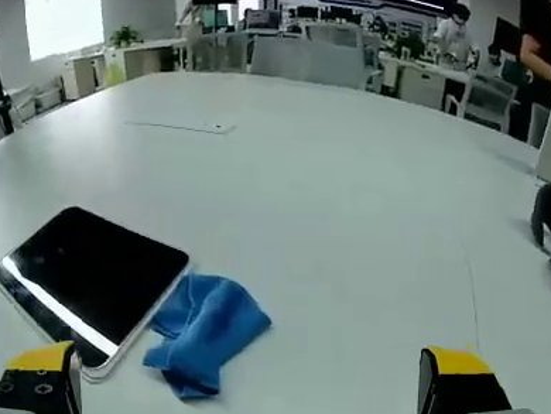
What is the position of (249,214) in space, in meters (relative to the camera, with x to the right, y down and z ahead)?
(-0.033, 0.009, 0.372)

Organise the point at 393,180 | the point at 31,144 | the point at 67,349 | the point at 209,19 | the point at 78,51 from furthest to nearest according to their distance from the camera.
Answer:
the point at 78,51 → the point at 209,19 → the point at 31,144 → the point at 393,180 → the point at 67,349

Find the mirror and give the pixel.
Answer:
(91,277)

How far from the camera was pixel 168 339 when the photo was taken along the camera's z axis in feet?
0.719

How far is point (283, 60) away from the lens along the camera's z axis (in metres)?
1.161

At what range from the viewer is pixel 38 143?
57.3 cm

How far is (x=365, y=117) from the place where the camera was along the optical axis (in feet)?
2.493

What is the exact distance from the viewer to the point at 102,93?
0.978 meters

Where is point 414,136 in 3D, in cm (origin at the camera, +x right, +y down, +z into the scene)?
(35.7, -17.8, 68.4)

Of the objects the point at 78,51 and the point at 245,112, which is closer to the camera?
the point at 245,112

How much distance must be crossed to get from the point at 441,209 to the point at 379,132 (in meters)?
0.310

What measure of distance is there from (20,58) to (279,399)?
16.250 feet

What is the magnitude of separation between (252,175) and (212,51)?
8.701 feet

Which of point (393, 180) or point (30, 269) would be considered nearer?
point (30, 269)

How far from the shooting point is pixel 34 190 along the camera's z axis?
394 mm

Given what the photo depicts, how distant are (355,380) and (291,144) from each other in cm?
44.1

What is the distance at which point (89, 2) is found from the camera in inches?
130.56

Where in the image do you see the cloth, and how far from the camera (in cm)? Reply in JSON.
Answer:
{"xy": [206, 332], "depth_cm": 21.1}

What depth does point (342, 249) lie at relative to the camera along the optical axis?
330 mm
